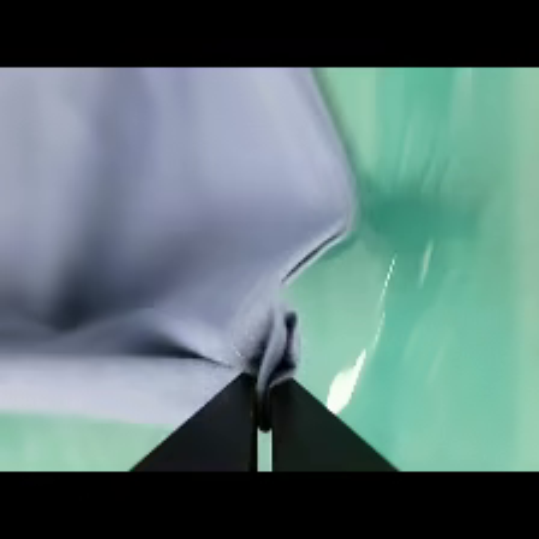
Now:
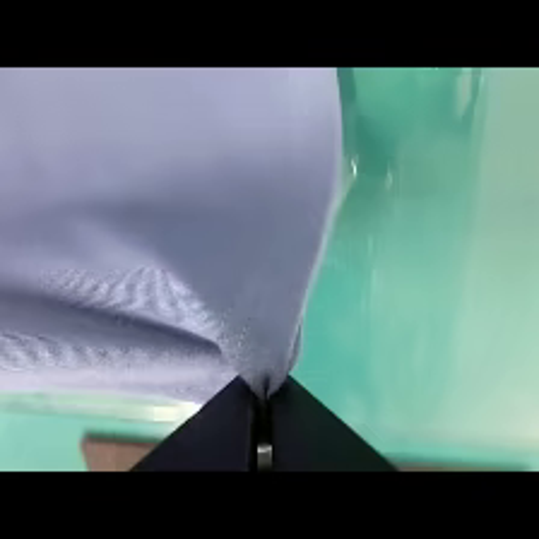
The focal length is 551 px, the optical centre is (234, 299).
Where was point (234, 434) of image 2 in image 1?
on the gripper
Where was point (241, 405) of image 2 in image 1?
on the gripper
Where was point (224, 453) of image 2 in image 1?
on the gripper
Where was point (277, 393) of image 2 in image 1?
on the gripper
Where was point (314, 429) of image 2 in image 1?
on the gripper
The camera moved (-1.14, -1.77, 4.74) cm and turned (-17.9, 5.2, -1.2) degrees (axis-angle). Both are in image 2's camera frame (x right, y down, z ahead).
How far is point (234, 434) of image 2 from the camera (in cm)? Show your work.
Match in image 1: it moves with the camera, so can't triangulate
Depth by eye ≈ 11.9 cm
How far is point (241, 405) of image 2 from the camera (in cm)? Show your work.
Match in image 1: it moves with the camera, so can't triangulate
Depth by eye ≈ 13.5 cm
